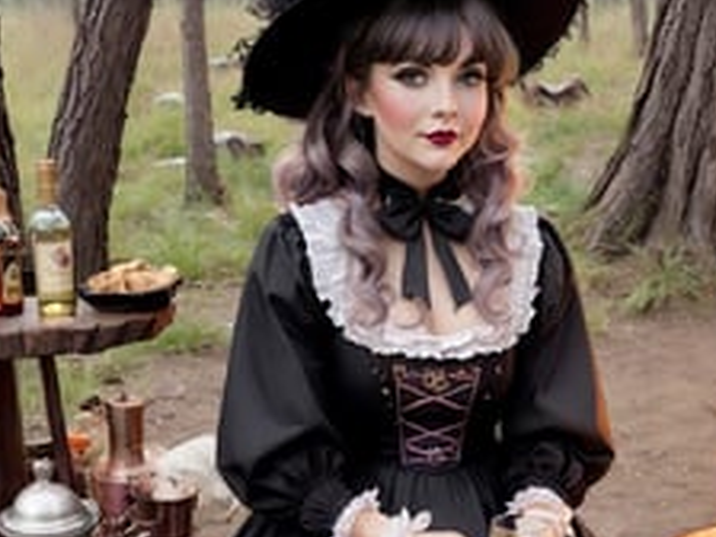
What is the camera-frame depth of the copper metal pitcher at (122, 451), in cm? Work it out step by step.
Edge pixels: (129, 396), (112, 521)
True span parallel to the image plane ~ 26.8 cm
Span in pixels = sqrt((129 - 112)**2 + (521 - 396)**2) = 126 px
Focal length ~ 1460 px
Depth = focal length * true span / span in pixels = 1460 * 26.8 / 126 = 310.5 cm
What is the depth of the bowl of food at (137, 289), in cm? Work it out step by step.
Edge pixels: (81, 286), (180, 286)
True span parallel to the image plane ~ 18.3 cm
Span in pixels = 180 - 81 = 99 px
Depth = focal length * true span / span in pixels = 1460 * 18.3 / 99 = 269.9 cm
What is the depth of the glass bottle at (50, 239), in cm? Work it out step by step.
Edge pixels: (41, 159), (61, 318)
True span parallel to the image plane ~ 29.5 cm
Span in pixels = sqrt((61 - 41)**2 + (318 - 159)**2) = 160 px
Depth = focal length * true span / span in pixels = 1460 * 29.5 / 160 = 269.2 cm
